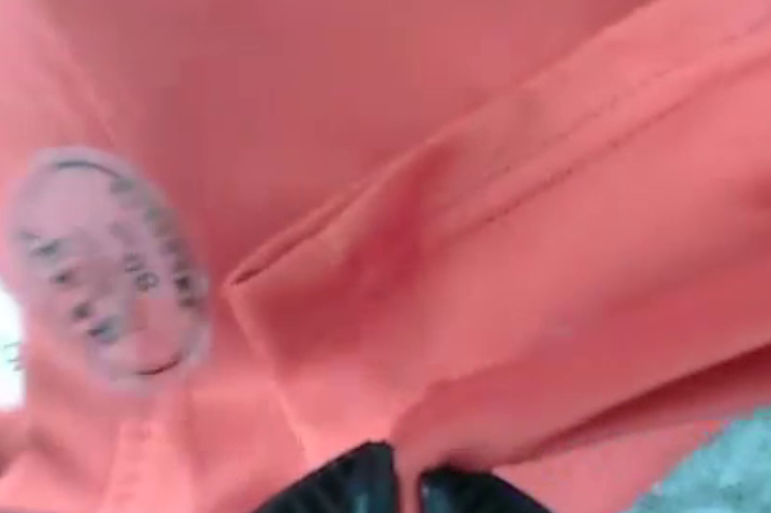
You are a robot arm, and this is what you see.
- Tell me how far into the scene the round label sits, measured from the camera.
A: 12.8 cm
B: 21.4 cm
- A
- Would the round label make it through a 9 cm-wide passage?
A: No
B: Yes
- B
